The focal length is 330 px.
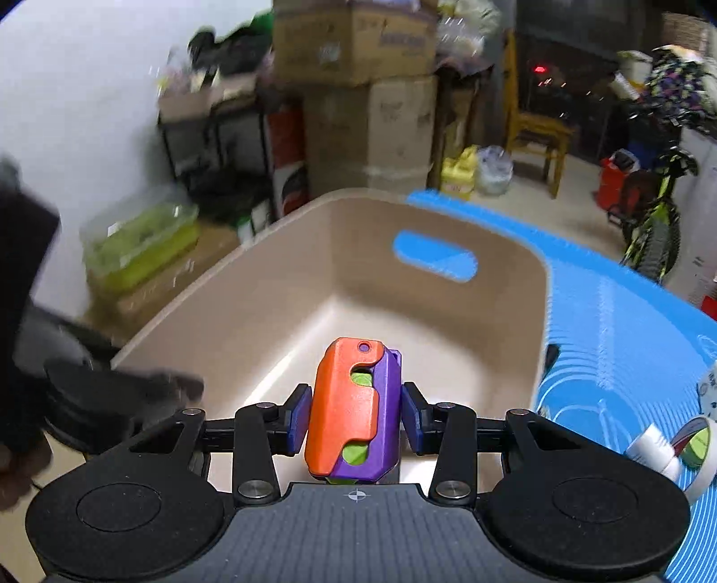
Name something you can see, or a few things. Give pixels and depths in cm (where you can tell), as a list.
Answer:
- bin (278, 278): 26.7 cm
- tape roll (690, 449)
- mat (619, 323): 32.9 cm

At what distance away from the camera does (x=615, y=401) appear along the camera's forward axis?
25.6cm

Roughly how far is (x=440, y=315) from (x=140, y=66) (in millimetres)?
1135

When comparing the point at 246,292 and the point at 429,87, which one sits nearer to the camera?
the point at 246,292

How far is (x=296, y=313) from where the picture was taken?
306 millimetres

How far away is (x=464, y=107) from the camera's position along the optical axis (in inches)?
49.77

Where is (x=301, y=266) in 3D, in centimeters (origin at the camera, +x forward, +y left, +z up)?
(28.8, 4.7, 4.4)

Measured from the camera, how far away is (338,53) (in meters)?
0.59

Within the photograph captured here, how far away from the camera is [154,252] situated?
72.4 centimetres

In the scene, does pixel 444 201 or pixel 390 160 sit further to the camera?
pixel 390 160

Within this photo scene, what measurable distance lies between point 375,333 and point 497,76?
1.98 meters

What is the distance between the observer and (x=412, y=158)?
987mm

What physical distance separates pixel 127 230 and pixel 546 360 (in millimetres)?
924

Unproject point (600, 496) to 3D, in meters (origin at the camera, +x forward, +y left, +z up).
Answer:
(0.045, -0.047, -0.035)

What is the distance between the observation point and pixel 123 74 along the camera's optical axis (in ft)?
2.06

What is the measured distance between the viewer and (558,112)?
2.09m

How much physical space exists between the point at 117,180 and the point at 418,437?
1.15m

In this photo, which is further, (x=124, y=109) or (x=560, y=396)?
(x=124, y=109)
